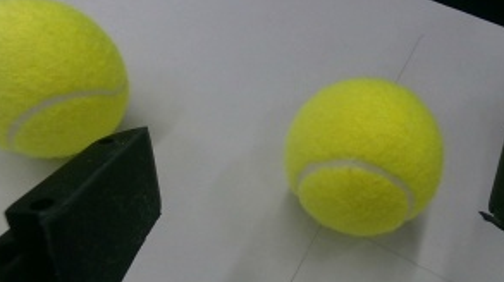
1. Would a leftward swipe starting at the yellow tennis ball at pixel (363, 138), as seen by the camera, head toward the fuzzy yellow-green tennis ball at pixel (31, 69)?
Yes.
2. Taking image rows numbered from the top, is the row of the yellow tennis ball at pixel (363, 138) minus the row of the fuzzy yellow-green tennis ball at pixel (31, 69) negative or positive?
Positive.
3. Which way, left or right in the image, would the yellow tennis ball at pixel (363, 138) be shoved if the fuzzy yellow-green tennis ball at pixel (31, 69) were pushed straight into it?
Right.
